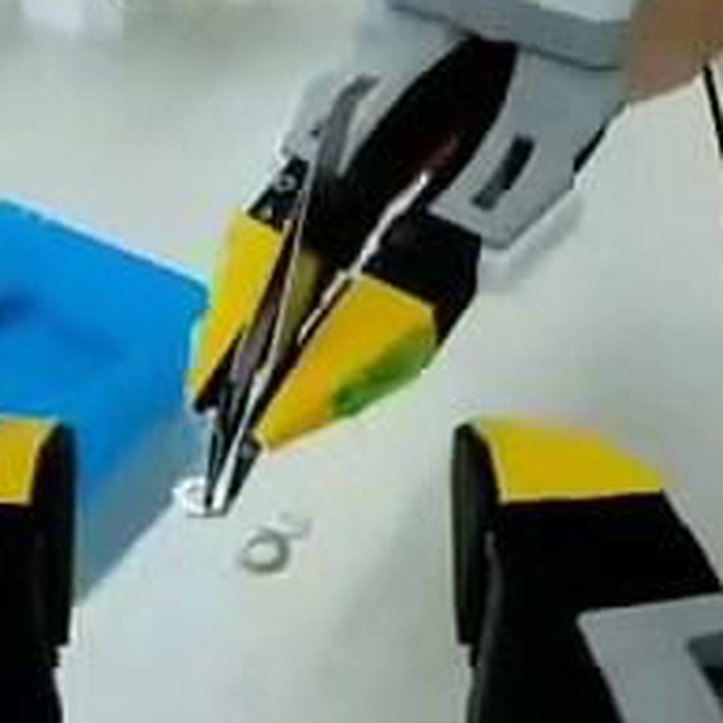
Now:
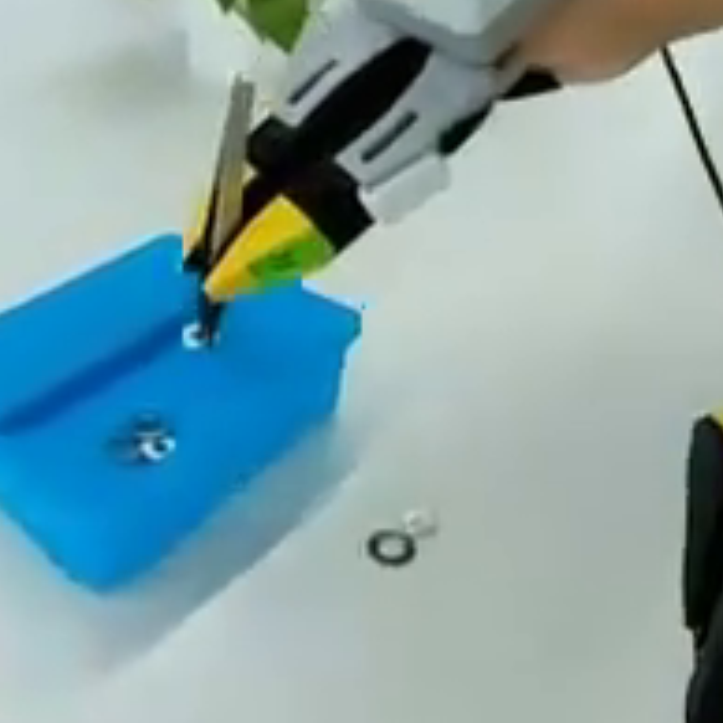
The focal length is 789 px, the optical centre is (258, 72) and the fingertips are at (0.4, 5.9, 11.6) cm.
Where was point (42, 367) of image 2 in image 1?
out of view
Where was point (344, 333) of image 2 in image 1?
[190, 309]
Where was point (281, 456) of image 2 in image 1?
[131, 451]
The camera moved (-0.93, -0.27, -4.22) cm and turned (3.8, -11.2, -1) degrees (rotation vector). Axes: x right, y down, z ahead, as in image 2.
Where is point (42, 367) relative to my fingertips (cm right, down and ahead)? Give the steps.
Same point in image 1: out of view, so can't triangulate
Depth by eye: about 34.0 cm
Right of the camera: about -10.1 cm
Down from the camera: about 13.7 cm
From the fingertips = (right, down, depth) - fingertips = (-10.1, 13.7, 34.0) - (0.4, 5.9, 11.6) = (-10.5, 7.8, 22.4) cm
Would closing now pinch that exact spot? no
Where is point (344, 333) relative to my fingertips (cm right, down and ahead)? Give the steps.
Same point in image 1: (190, 309)
Lens distortion: too large to triangulate
Depth by eye: about 32.8 cm
Right of the camera: about 3.7 cm
Down from the camera: about 11.3 cm
From the fingertips = (right, down, depth) - fingertips = (3.7, 11.3, 32.8) - (0.4, 5.9, 11.6) = (3.3, 5.4, 21.2) cm
Would closing now pinch that exact spot? no
